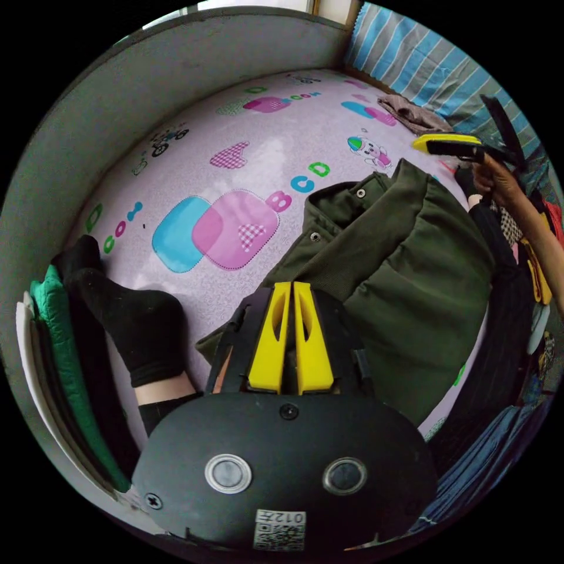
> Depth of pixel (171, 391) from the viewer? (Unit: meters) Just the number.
0.159
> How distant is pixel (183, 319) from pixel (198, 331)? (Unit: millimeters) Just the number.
35
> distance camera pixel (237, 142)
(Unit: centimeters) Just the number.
29.2
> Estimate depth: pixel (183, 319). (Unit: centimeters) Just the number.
24.4
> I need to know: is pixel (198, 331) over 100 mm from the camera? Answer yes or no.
yes
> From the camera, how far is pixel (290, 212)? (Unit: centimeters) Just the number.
27.1
